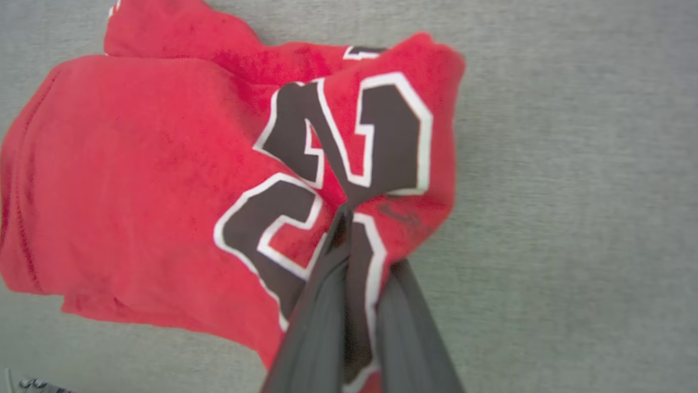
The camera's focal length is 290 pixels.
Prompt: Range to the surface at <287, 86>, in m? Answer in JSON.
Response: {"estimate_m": 0.110}

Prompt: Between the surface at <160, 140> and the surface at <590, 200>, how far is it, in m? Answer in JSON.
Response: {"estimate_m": 0.188}

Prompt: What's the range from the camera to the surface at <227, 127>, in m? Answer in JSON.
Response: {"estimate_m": 0.106}

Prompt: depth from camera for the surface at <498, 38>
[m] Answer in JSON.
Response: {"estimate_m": 0.130}

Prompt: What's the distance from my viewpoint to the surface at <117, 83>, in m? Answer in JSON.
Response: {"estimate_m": 0.124}

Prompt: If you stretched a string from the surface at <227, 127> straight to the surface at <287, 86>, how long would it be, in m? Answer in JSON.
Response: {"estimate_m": 0.027}

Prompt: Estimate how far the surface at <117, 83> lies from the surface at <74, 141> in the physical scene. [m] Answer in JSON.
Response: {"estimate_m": 0.033}

